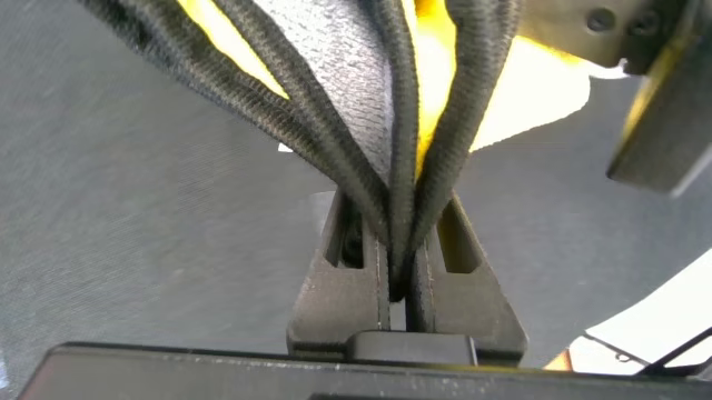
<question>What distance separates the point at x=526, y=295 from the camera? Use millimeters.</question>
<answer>around 286mm</answer>
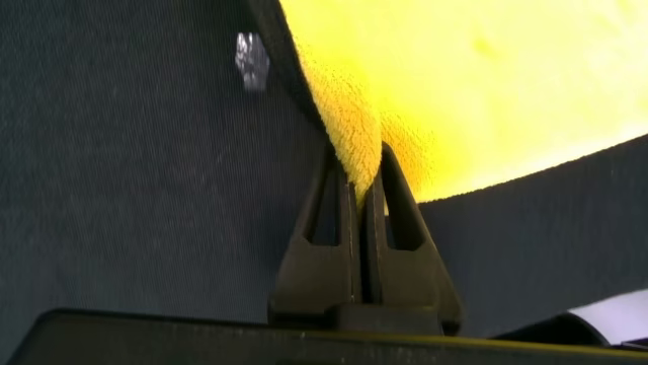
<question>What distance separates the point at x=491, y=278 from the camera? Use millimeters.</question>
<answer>around 233mm</answer>
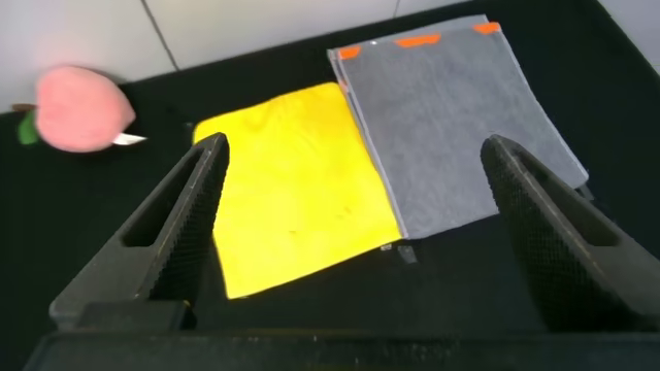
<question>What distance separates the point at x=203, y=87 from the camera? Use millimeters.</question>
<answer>around 533mm</answer>
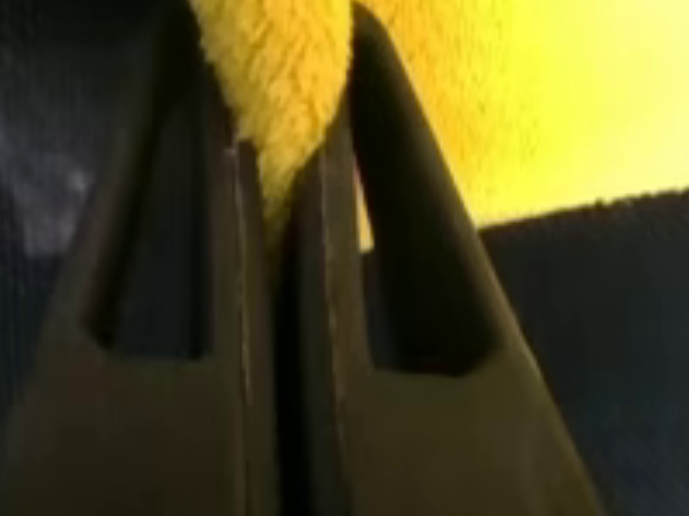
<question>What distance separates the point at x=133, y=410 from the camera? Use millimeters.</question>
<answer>around 80mm</answer>
